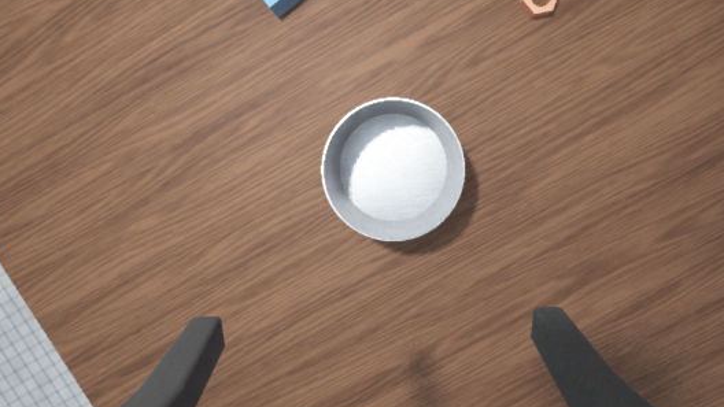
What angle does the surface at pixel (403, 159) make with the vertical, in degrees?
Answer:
About 90 degrees.
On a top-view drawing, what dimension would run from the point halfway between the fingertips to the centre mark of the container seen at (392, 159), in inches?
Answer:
About 1.4 in.
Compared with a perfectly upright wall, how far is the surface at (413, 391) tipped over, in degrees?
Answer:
About 90 degrees.
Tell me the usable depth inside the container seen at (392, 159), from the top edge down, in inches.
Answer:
About 2.9 in.
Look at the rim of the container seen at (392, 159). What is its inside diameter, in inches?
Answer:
About 3.9 in.
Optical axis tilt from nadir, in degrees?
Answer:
About 7 degrees.
